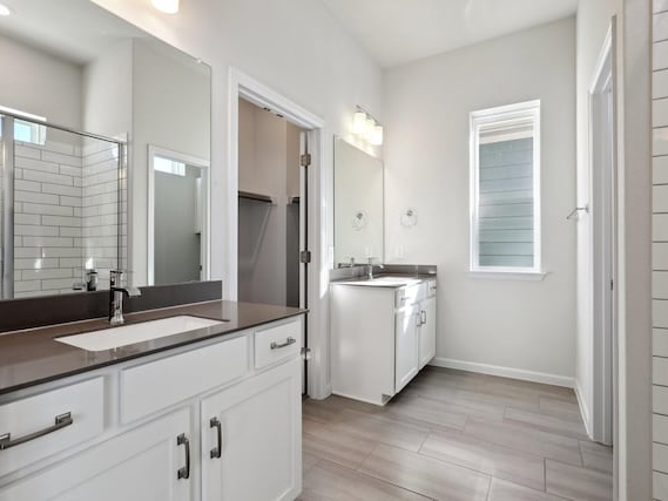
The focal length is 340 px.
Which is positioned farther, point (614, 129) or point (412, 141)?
point (412, 141)

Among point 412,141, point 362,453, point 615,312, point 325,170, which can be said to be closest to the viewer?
point 615,312

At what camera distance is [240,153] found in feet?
11.7

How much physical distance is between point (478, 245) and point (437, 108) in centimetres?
140

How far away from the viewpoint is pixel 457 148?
3.22m

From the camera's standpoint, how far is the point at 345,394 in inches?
104

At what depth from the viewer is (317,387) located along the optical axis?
261 centimetres

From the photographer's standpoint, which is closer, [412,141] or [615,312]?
[615,312]

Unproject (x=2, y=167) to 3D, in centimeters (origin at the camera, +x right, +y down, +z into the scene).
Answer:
(-107, -27, 113)

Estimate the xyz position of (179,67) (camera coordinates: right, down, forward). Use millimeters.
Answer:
(-724, -858, 1625)

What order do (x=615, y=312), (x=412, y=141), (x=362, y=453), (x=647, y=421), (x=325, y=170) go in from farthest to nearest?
1. (x=412, y=141)
2. (x=325, y=170)
3. (x=362, y=453)
4. (x=615, y=312)
5. (x=647, y=421)

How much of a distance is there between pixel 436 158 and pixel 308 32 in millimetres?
1606

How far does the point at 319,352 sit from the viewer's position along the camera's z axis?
261 cm

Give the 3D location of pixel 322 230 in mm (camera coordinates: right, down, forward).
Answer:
(-86, -152, 2617)

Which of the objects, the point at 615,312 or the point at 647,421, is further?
the point at 615,312

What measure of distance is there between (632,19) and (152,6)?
185 cm

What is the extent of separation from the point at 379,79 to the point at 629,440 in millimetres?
3482

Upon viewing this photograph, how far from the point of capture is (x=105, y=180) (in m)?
1.40

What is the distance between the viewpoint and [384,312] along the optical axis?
2.47 m

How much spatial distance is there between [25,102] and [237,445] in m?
1.38

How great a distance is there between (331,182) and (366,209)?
2.08 feet

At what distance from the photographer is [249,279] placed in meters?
3.60

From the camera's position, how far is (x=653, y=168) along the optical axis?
1094 mm
